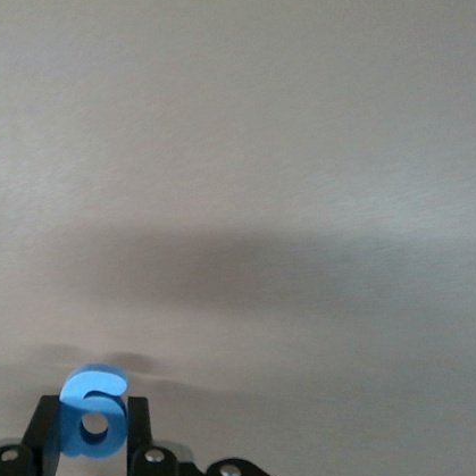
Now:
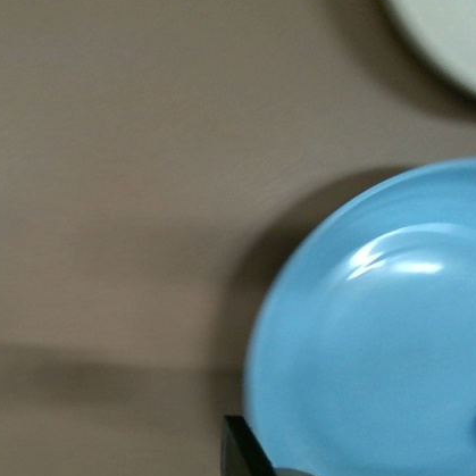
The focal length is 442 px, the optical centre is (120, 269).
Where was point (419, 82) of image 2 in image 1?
out of view
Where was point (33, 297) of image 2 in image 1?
out of view
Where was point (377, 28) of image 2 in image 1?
out of view
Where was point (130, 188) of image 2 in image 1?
out of view
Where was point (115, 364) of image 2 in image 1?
out of view
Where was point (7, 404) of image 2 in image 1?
out of view
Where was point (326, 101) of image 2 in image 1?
out of view
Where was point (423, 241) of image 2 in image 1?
out of view
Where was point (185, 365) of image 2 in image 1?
out of view
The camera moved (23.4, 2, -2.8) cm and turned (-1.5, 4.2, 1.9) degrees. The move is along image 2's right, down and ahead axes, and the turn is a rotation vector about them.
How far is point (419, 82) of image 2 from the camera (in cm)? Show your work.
Same point in image 1: out of view, so can't triangulate
Depth ≈ 21.3 cm
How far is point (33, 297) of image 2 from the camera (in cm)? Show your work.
Same point in image 1: out of view, so can't triangulate
Depth ≈ 21.9 cm
